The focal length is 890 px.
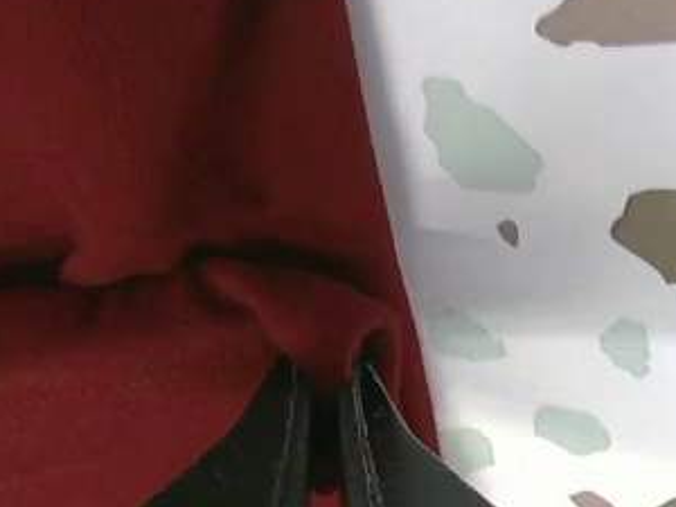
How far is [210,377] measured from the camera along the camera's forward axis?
0.474 ft

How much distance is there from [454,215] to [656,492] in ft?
0.251

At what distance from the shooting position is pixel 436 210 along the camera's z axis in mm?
137

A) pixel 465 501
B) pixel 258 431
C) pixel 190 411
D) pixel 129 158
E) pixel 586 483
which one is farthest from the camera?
pixel 586 483

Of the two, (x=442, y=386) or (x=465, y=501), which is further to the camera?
(x=442, y=386)

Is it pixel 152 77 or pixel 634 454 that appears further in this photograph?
pixel 634 454

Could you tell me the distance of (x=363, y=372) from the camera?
0.132 m

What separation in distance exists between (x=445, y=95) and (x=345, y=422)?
0.154 feet

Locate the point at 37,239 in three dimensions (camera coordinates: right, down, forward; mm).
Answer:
(-50, -2, 146)

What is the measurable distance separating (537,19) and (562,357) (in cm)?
6.3

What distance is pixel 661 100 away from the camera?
0.117 m

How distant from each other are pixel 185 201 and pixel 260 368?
0.030 meters

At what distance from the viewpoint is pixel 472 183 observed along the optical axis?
133 millimetres

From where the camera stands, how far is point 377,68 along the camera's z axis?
123 mm

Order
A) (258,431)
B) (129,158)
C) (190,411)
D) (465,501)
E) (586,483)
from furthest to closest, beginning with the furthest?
(586,483) → (190,411) → (129,158) → (258,431) → (465,501)

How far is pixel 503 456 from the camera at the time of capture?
0.572ft

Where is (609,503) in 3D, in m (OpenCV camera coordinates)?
(0.055, 0.050, 0.177)

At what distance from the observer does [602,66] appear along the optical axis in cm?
11.6

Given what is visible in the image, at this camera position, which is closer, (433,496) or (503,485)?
(433,496)

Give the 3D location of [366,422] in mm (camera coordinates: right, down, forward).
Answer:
(3, 21, 110)

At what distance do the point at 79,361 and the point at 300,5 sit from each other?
0.070 m

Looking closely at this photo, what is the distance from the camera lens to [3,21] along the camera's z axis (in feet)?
0.398

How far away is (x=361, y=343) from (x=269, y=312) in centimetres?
1.5
